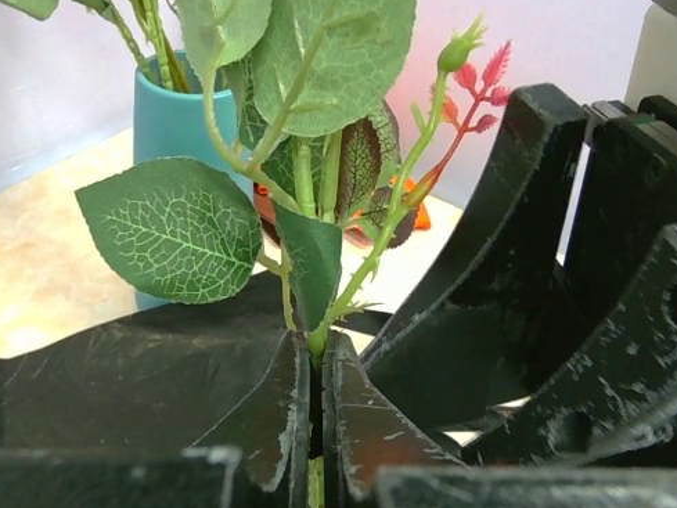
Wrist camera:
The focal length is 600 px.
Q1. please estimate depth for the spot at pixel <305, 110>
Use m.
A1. About 0.113 m.

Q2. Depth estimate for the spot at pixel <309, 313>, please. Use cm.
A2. About 13.1 cm.

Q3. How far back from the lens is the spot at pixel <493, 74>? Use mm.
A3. About 654 mm.

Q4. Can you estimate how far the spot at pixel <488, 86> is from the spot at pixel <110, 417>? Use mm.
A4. About 510 mm.

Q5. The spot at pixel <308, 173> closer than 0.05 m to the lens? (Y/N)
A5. N.

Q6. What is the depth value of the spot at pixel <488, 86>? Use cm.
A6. About 66.8 cm.

